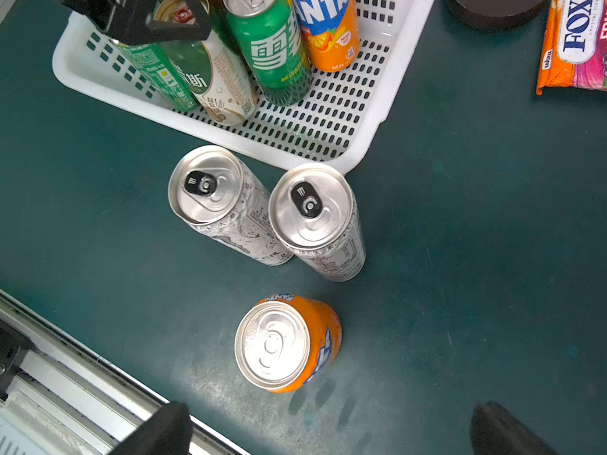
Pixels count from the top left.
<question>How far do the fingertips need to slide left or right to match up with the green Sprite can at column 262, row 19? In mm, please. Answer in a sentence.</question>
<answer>For the fingers to line up with the green Sprite can at column 262, row 19, the hand should shift 60 mm to the left.</answer>
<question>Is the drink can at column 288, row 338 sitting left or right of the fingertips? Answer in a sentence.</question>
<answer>To center on the drink can at column 288, row 338, the arm must translate left.</answer>
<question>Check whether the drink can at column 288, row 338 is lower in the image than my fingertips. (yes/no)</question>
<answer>No.</answer>
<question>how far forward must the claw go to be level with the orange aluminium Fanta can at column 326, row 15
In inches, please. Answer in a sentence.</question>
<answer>Measured along the approach axis, the fingertips are short of the orange aluminium Fanta can at column 326, row 15 by 11.6 in.</answer>
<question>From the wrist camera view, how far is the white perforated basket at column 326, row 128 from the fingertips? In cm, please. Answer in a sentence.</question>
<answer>The white perforated basket at column 326, row 128 is located 32.9 cm from the end effector's fingertips.</answer>
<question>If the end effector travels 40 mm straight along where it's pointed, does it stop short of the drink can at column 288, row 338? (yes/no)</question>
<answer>yes</answer>
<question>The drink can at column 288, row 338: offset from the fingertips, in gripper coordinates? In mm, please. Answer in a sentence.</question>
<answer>In the gripper frame, the offset from the fingertips to the drink can at column 288, row 338 is 26 mm to the left, 51 mm down and 94 mm forward.</answer>
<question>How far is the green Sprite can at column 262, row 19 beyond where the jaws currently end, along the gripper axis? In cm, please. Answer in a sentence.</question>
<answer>Ignoring sideways offset, the green Sprite can at column 262, row 19 is ahead of the fingertips along the gripper's axis by 26.4 cm.</answer>
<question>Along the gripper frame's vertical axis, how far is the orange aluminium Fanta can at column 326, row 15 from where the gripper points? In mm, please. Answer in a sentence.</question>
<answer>The up/down move of the end effector in its own frame that lines it up with the orange aluminium Fanta can at column 326, row 15 is 155 mm up.</answer>
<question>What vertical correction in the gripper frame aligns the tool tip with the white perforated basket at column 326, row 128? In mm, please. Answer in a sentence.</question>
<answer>The up/down move of the end effector in its own frame that lines it up with the white perforated basket at column 326, row 128 is 54 mm up.</answer>
